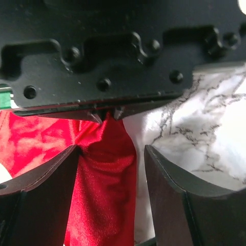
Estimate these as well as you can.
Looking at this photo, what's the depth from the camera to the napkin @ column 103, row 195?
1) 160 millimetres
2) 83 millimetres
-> 1
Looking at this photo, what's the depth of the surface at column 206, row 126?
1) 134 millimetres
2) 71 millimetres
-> 1
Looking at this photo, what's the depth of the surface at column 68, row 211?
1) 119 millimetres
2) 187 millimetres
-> 1
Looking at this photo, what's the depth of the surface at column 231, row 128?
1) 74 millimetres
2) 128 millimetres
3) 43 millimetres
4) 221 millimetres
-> 2
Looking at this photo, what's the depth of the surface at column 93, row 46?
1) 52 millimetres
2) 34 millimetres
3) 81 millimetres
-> 1
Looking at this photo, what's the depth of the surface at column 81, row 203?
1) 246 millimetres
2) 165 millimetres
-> 2
